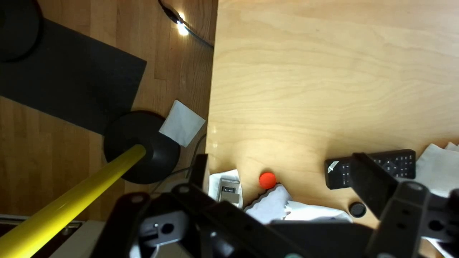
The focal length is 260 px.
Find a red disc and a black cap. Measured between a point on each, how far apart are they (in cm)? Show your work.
Red disc: pixel (267, 180), depth ~ 48.8 cm
Black cap: pixel (358, 209), depth ~ 50.3 cm
Gap in the image plane ~ 18.5 cm
Depth gap = 50.3 - 48.8 = 1.5 cm
Total distance = sqrt(gap in the image plane**2 + depth gap**2) = sqrt(18.5**2 + 1.5**2) = 18.6 cm
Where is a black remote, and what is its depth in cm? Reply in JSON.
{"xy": [337, 173], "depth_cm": 46.7}
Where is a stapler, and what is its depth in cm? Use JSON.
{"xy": [228, 190], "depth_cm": 48.0}
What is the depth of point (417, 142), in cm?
48.4
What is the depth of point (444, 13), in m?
0.443
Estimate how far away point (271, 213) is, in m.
0.483
